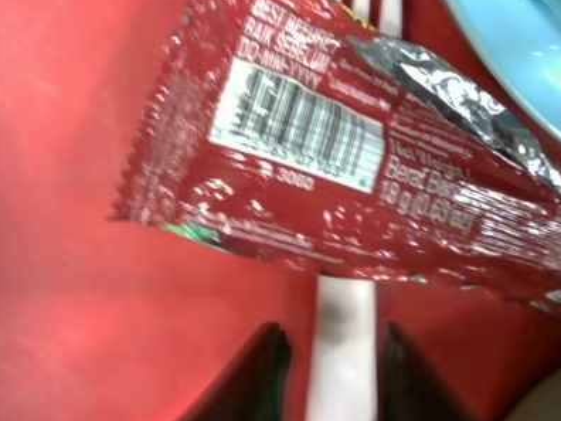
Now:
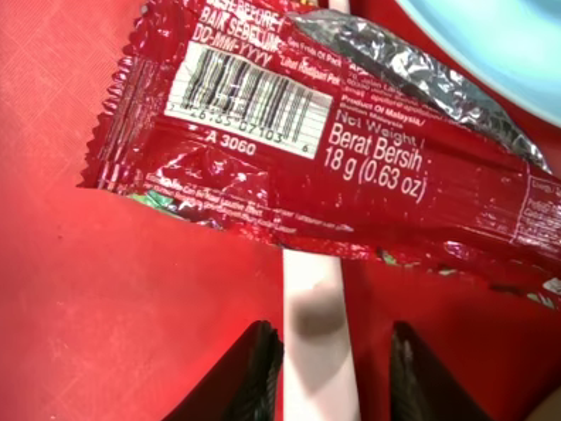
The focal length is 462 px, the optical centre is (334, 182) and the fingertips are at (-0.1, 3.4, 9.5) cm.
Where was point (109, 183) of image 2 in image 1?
[143, 214]
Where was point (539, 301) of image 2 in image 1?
[538, 307]
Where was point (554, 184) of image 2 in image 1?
out of view
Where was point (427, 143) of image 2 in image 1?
[472, 175]
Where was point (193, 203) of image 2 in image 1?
[238, 235]
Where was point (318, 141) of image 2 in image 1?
[375, 174]
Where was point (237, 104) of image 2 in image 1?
[292, 133]
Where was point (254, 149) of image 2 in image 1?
[311, 183]
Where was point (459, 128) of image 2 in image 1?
[499, 158]
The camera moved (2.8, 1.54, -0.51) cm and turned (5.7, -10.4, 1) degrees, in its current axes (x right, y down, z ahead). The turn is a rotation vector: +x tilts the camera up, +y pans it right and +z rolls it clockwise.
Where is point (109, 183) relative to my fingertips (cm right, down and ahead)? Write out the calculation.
Same point in image 1: (143, 214)
Lens distortion: small
With the camera's turn undone = (143, 214) rotated by (-5.7, 10.4, -1) degrees = (235, 260)
Shift in x = 235 - 109 = 126 px
Pixels from centre = 235 - 334 = -99 px
Depth = (focal length · move right - pixels from centre · move ahead) / shift = (462 · 2.8 - (-99) · (-0.51)) / 126 = (1293.6 - 50.49) / 126 = 1243.11 / 126 = 9.9 cm
Right of the camera = (x - centre x) · depth / focal length = (109 - 334) · 9.9 / 462 = -4.8 cm
Down from the camera = (y - centre y) · depth / focal length = (183 - 182) · 9.9 / 462 = 0.0 cm
From the fingertips = (right, down, depth) - fingertips = (-4.8, 0.0, 9.9) - (-0.1, 3.4, 9.5) = (-4.7, -3.4, 0.4) cm
Between the fingers? no
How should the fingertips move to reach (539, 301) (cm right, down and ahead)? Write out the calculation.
Same point in image 1: (538, 307)
Lens distortion: small
With the camera's turn undone = (538, 307) rotated by (-5.7, 10.4, -1) degrees = (661, 370)
Shift in x = 661 - 539 = 122 px
Pixels from centre = 661 - 334 = 327 px
Depth = (focal length · move right - pixels from centre · move ahead) / shift = (462 · 2.8 - 327 · (-0.51)) / 122 = (1293.6 - (-166.77)) / 122 = 1460.37 / 122 = 12.0 cm
Right of the camera = (x - centre x) · depth / focal length = (539 - 334) · 12.0 / 462 = 5.3 cm
Down from the camera = (y - centre y) · depth / focal length = (301 - 182) · 12.0 / 462 = 3.1 cm
From the fingertips = (right, down, depth) - fingertips = (5.3, 3.1, 12.0) - (-0.1, 3.4, 9.5) = (5.4, -0.3, 2.5) cm
Between the fingers? no
